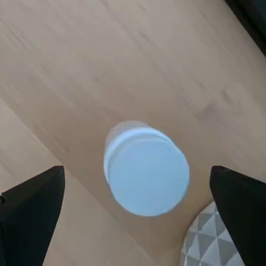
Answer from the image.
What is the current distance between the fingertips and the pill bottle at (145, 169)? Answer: 0.012 metres
